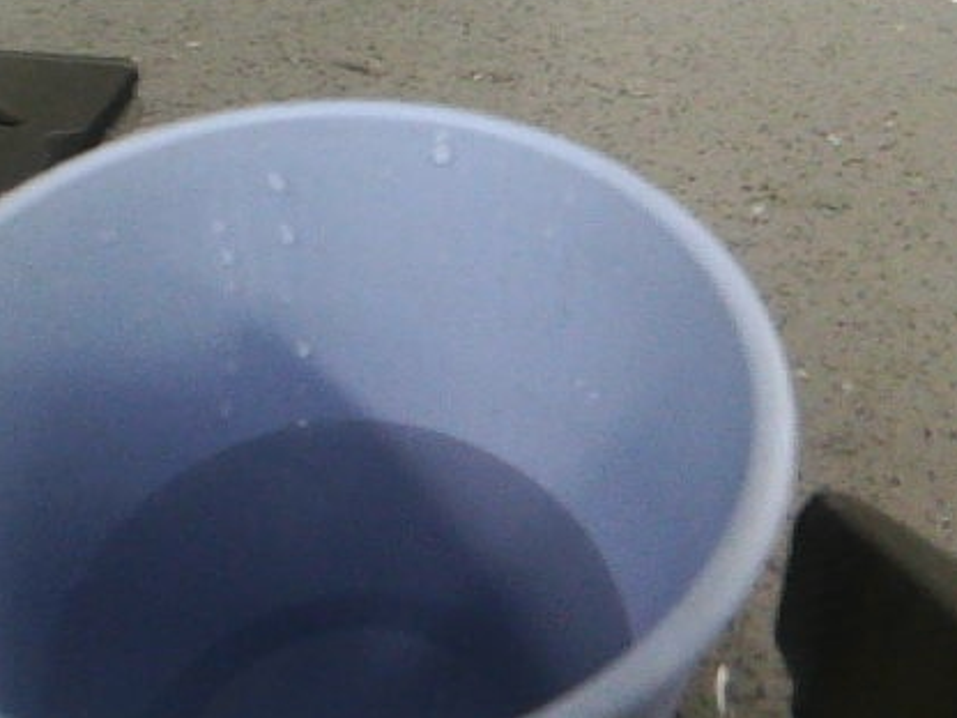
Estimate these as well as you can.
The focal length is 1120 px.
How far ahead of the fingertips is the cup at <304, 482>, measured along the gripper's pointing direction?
34 mm
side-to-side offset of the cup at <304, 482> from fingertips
9 mm to the left
